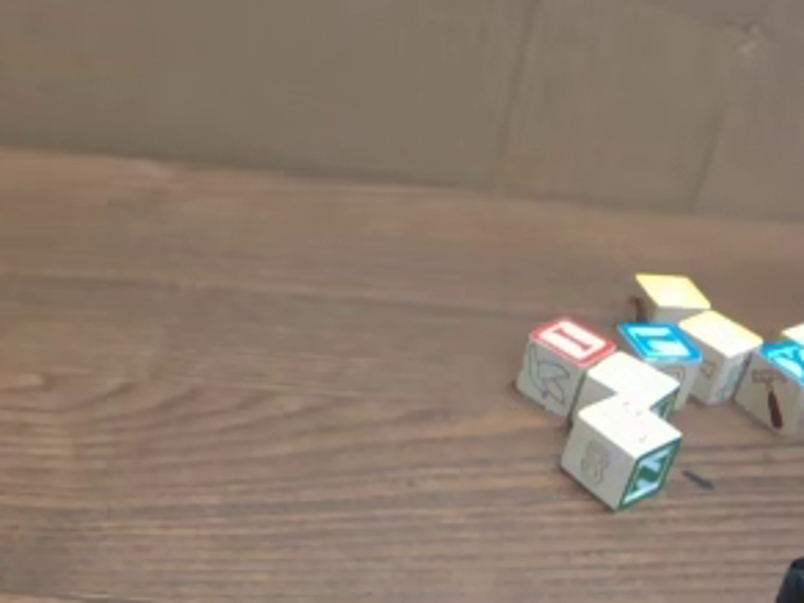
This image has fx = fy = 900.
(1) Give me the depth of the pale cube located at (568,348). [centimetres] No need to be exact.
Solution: about 40 centimetres
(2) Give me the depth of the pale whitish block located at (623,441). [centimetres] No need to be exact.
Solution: about 35 centimetres
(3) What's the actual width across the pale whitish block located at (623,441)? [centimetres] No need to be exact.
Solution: about 4 centimetres
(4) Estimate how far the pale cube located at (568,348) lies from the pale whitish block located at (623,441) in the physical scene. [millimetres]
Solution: about 64 millimetres
